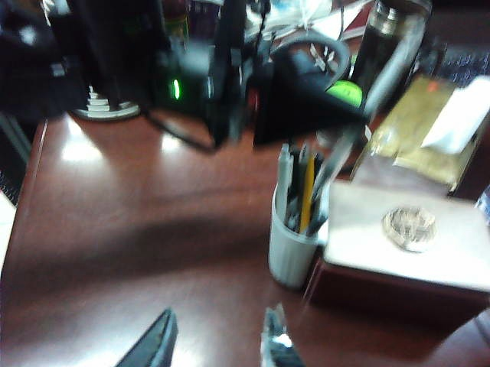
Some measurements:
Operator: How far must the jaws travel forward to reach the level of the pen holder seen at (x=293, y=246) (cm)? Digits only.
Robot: 17.6
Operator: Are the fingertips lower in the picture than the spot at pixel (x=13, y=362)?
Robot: no
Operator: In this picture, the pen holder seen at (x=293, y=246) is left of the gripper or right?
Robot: right
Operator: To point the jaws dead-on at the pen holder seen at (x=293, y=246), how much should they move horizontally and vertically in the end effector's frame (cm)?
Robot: 4.5 to the right, 13.2 down
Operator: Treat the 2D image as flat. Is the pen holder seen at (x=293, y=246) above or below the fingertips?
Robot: above
